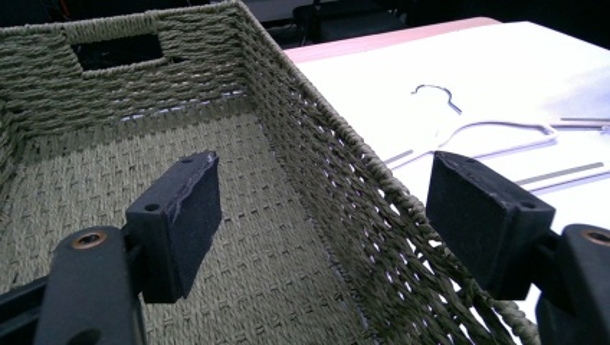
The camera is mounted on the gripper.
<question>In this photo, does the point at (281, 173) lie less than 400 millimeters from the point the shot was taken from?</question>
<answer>Yes</answer>
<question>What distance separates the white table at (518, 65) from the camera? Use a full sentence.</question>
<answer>The white table at (518, 65) has a depth from the camera of 508 millimeters.</answer>
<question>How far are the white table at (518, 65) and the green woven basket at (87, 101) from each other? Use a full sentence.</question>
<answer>A straight line from the white table at (518, 65) to the green woven basket at (87, 101) would be 619 millimeters long.</answer>
